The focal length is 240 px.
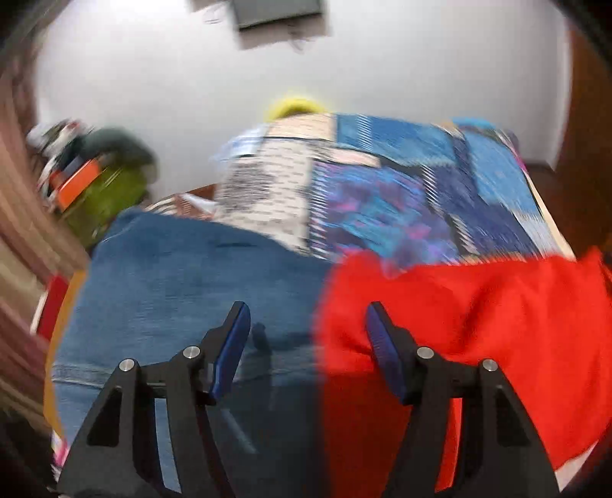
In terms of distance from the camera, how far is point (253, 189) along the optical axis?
30.7cm

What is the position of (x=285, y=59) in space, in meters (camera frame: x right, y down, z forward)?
(-0.090, -0.807, 0.769)

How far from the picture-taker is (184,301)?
0.123 m

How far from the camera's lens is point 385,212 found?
0.290m

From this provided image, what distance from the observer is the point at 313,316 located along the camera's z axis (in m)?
0.124

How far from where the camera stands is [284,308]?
12.5 cm

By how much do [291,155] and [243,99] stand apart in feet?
2.661

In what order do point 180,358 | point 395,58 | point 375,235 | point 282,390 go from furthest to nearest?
1. point 395,58
2. point 375,235
3. point 282,390
4. point 180,358

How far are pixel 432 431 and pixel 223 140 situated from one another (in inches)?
48.21

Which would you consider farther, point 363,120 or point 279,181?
point 363,120

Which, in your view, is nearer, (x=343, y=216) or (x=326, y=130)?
(x=343, y=216)

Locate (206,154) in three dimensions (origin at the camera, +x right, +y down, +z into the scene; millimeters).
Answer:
(-517, -475, 1067)

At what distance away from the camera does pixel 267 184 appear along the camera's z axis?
0.311m

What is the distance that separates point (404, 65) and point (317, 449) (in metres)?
1.252

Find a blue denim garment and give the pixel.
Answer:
(172, 275)

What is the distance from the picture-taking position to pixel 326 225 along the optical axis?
0.284 meters

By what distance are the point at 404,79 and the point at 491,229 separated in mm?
967

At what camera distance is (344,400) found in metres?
0.089
